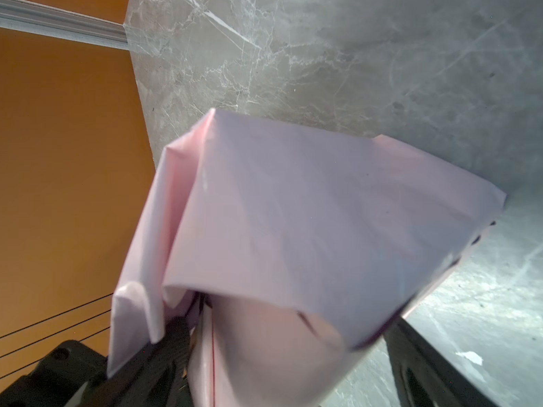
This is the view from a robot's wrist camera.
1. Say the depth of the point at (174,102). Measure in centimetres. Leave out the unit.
43.8
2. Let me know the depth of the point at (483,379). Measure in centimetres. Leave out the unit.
13.8
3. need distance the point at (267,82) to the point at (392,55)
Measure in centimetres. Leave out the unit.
12.7
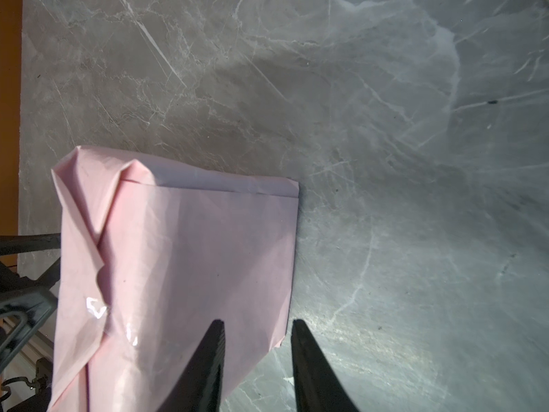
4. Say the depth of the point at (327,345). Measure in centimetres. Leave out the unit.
19.0
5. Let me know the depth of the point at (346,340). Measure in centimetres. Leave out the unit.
18.4
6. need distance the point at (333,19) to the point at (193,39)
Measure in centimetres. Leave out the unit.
15.2
